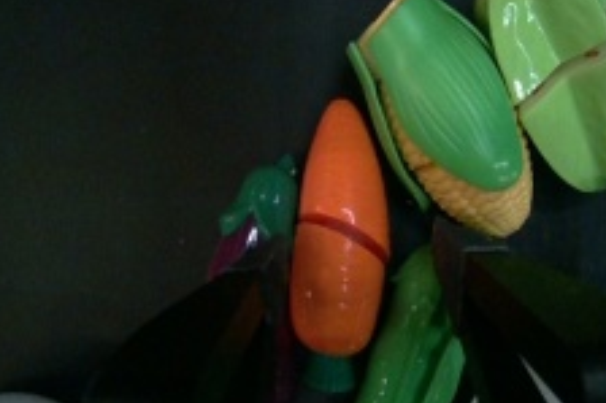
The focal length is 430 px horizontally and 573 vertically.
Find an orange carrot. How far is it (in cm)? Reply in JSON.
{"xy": [342, 239], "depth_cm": 15.0}
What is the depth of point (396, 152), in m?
0.157
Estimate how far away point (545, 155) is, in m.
0.151
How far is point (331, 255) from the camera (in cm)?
15.0
